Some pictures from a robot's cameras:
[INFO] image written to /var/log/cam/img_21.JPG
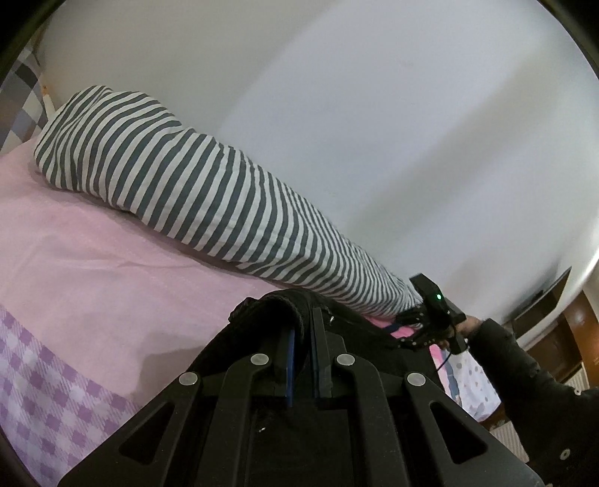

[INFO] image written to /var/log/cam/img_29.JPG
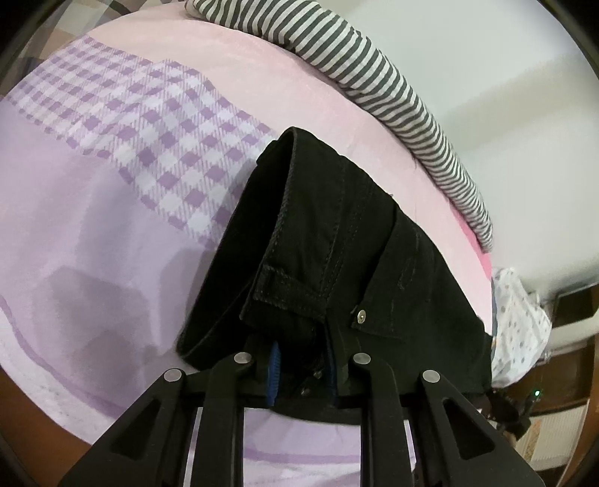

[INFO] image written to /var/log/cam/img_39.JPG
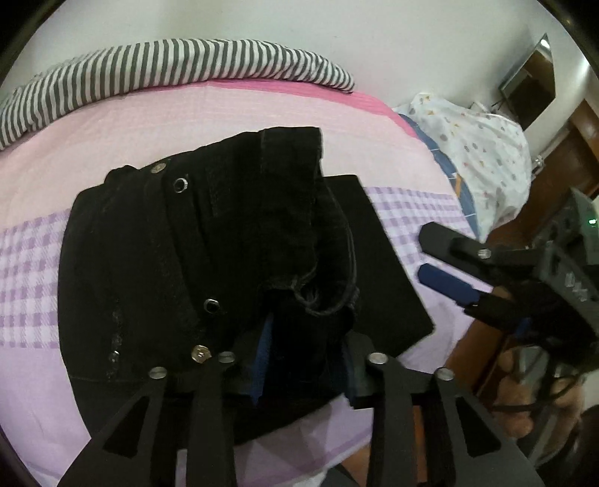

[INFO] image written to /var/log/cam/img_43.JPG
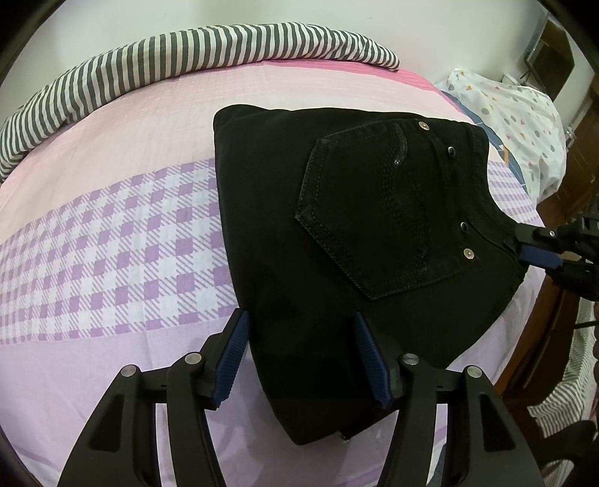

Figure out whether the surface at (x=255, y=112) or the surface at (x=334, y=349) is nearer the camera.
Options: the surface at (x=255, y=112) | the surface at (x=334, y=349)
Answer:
the surface at (x=334, y=349)
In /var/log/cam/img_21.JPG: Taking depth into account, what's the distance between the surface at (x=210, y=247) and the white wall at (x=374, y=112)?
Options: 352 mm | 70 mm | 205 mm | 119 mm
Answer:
352 mm
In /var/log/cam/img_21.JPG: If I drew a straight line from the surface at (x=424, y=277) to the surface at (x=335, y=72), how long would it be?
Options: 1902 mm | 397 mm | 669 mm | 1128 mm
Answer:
397 mm
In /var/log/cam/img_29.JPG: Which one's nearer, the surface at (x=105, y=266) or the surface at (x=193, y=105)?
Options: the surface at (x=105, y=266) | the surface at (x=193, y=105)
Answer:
the surface at (x=105, y=266)
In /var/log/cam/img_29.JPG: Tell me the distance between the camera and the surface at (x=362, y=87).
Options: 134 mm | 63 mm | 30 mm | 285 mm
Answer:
285 mm
